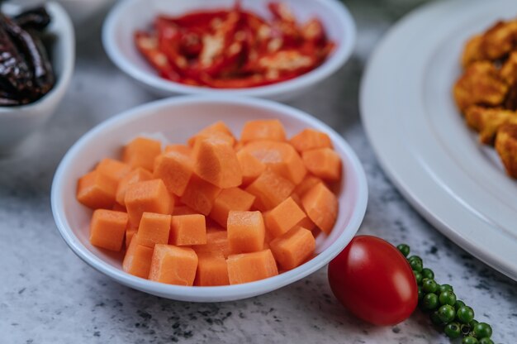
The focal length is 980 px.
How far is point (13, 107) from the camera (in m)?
0.375
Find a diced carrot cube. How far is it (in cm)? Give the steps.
Pixel: (278, 159)
Opposite edges: (249, 143), (305, 174)
Apparent span = sqrt((305 - 249)^2 + (174 - 143)^2) = 64 px
Actual span ≈ 2.4 cm
Depth = focal length * actual span / apparent span = 980 * 2.4 / 64 = 36.8 cm
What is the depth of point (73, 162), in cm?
36.5
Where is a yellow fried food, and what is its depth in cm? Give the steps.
Pixel: (480, 86)
Opposite edges: (454, 94), (500, 79)
Apparent span = sqrt((500 - 454)^2 + (94 - 79)^2) = 48 px
Actual span ≈ 2.1 cm
Depth = focal length * actual span / apparent span = 980 * 2.1 / 48 = 42.9 cm
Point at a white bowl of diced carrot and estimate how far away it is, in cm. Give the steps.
Pixel: (210, 196)
Opposite edges: (54, 201), (366, 193)
Apparent span = sqrt((366 - 54)^2 + (201 - 193)^2) = 312 px
Actual span ≈ 11.1 cm
Depth = focal length * actual span / apparent span = 980 * 11.1 / 312 = 34.9 cm
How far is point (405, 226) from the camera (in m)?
0.383
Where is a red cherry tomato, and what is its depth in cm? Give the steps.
Pixel: (374, 281)
Opposite edges: (343, 250), (409, 316)
Apparent span = sqrt((409 - 343)^2 + (316 - 250)^2) = 93 px
Actual span ≈ 3.1 cm
Depth = focal length * actual span / apparent span = 980 * 3.1 / 93 = 32.7 cm
